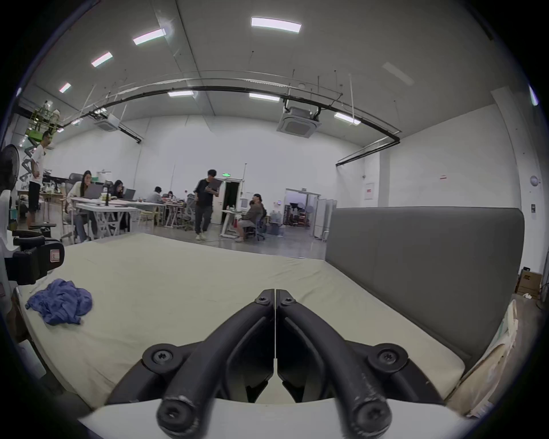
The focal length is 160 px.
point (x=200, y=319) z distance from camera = 0.44 m
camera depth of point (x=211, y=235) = 4.54 m
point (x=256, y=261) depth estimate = 1.21 m
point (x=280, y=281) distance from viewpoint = 0.88 m
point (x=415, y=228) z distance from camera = 0.54 m
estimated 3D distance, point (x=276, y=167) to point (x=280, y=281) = 6.90 m
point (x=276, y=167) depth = 7.22 m
